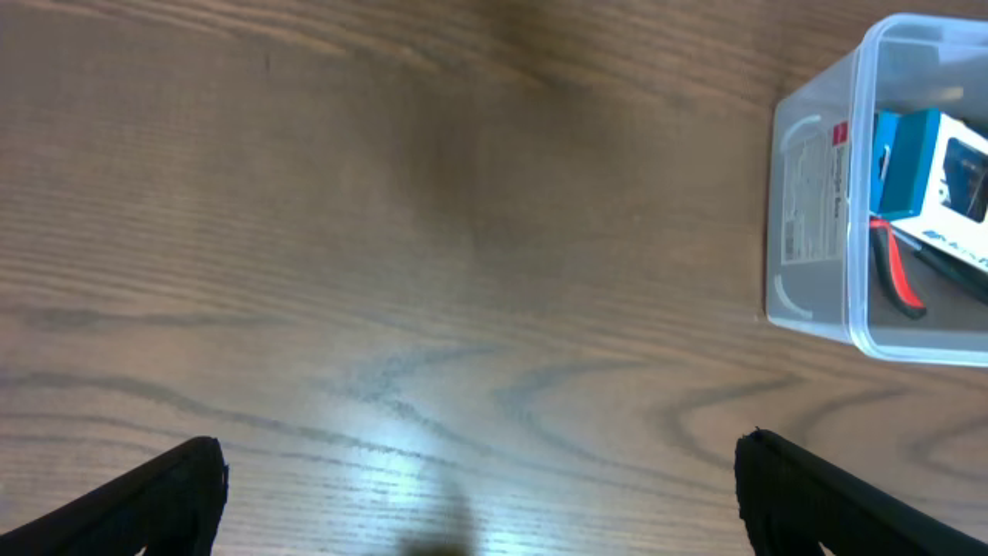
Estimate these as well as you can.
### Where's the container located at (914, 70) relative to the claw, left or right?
Right.

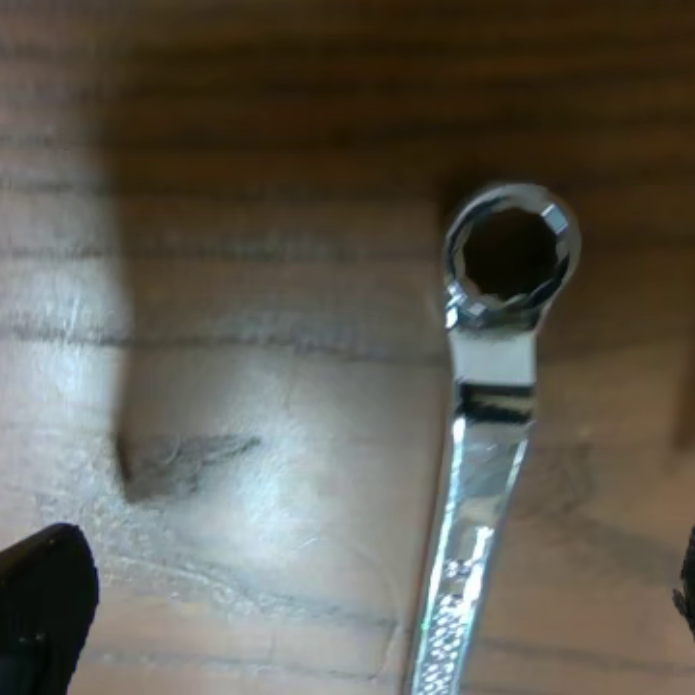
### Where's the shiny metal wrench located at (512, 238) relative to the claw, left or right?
Right.

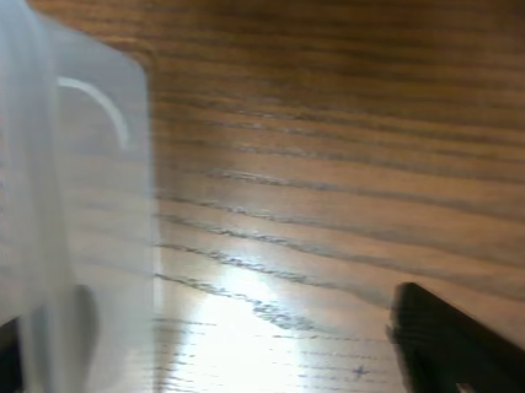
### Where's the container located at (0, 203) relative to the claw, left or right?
Left.

